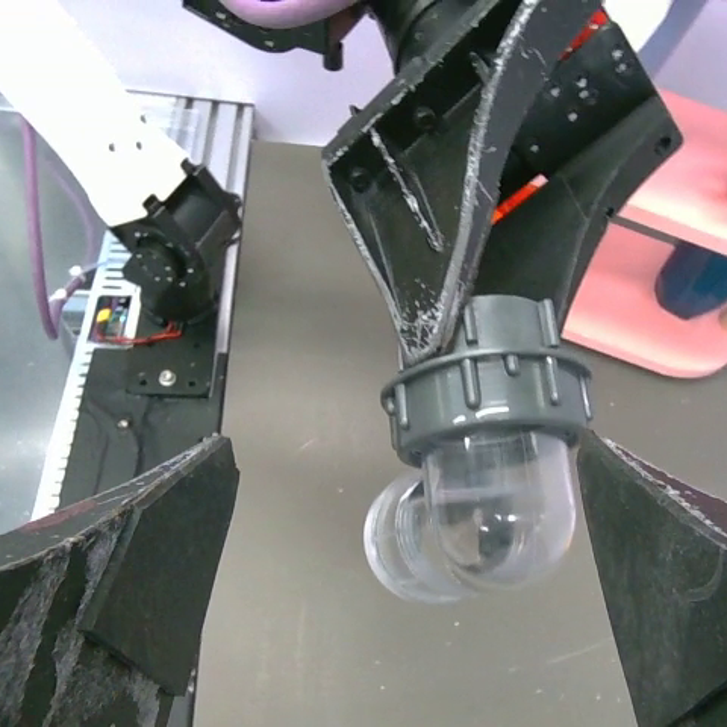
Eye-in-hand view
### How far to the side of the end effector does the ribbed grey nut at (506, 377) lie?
Something like 2.7 centimeters right.

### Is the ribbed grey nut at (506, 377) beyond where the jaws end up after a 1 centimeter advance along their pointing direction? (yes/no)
Yes

